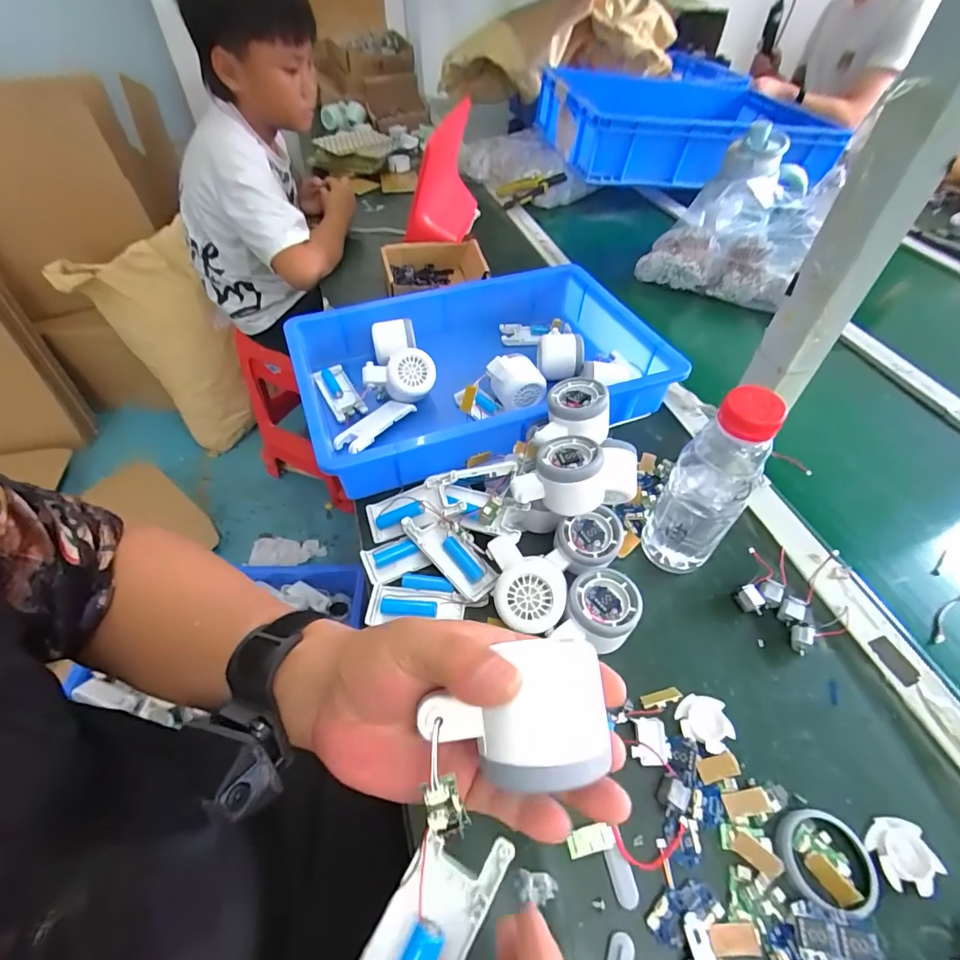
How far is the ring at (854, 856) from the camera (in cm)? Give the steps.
Endpoints: (803, 808), (858, 919)
True span ≈ 8.3 cm
Apparent span = sqrt((858 - 803)^2 + (919 - 808)^2) = 124 px
Focal length ≈ 470 px
Depth = focal length * true span / apparent span = 470 * 8.3 / 124 = 31.5 cm
